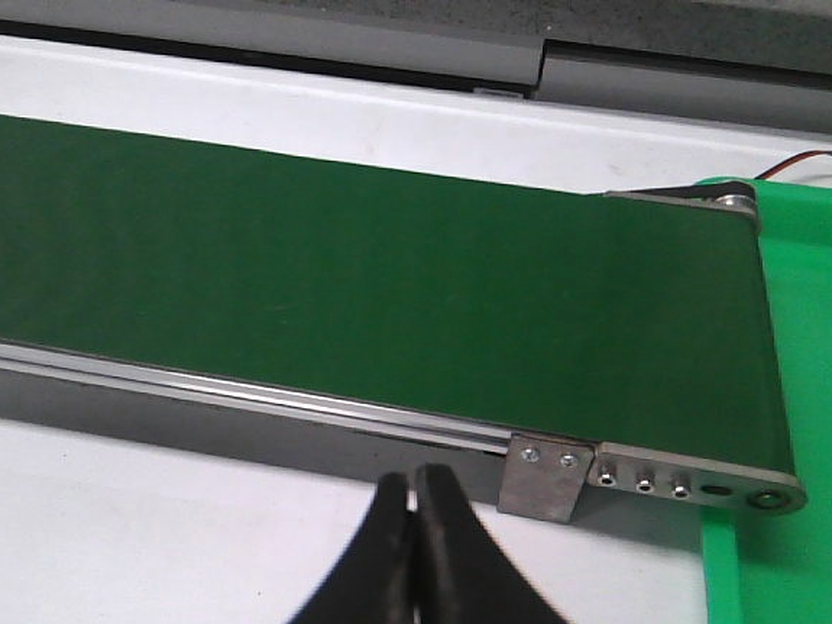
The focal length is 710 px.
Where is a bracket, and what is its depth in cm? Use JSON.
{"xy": [547, 475], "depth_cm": 30.2}
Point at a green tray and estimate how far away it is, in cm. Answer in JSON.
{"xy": [819, 364], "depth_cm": 39.0}
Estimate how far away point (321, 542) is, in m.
0.331
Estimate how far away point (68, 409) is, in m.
0.357
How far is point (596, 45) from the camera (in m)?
0.491
